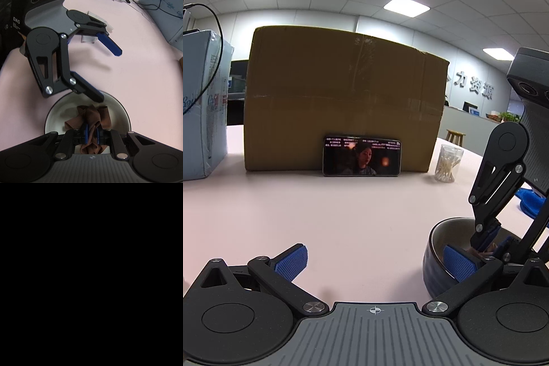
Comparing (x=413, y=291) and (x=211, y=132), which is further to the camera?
(x=211, y=132)

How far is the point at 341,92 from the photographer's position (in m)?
0.356

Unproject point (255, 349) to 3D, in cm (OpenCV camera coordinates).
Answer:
(-3.1, 4.4, 3.7)

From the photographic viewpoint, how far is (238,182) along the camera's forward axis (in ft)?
1.021

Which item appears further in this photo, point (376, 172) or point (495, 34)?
point (495, 34)

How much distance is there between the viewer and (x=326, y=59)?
322mm

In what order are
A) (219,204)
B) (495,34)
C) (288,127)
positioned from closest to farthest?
(219,204) → (288,127) → (495,34)

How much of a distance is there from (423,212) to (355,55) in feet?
0.976

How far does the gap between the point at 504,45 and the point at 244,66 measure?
13.851ft

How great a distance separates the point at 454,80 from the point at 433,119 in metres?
4.108

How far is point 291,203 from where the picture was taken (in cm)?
28.0

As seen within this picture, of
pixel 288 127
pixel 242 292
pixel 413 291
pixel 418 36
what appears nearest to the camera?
pixel 242 292

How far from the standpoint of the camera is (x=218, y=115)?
330 millimetres

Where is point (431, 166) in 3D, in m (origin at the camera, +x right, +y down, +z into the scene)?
(0.167, -0.044, 0.525)

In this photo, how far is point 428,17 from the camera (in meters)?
2.599

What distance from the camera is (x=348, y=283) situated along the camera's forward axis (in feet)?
0.551

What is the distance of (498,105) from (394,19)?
309.5 cm

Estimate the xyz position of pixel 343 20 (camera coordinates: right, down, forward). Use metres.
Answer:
(-0.460, -3.084, 3.089)

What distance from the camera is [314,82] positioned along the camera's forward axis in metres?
0.334

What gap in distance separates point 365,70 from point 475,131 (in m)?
2.943

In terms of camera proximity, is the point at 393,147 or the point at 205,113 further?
the point at 393,147

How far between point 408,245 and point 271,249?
0.149 meters

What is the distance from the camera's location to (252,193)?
0.286 meters
